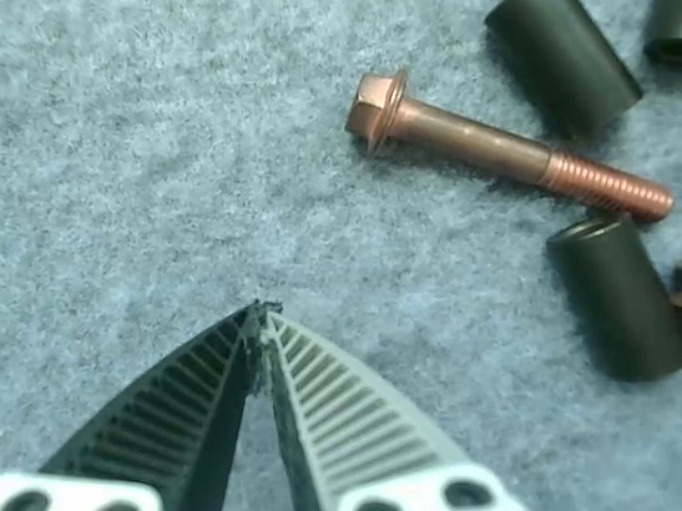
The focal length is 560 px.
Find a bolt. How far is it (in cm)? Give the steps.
Location: (495, 152)
Endpoints: (353, 102), (626, 172)
Size in pixels = sqrt((626 - 353)**2 + (172 - 102)**2) = 282 px
True size ~ 6.5 cm
Distance from the camera = focal length * true size / size in pixels = 560 * 6.5 / 282 = 12.9 cm
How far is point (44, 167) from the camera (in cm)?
15.2
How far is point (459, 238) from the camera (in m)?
0.14
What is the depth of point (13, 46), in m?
0.15
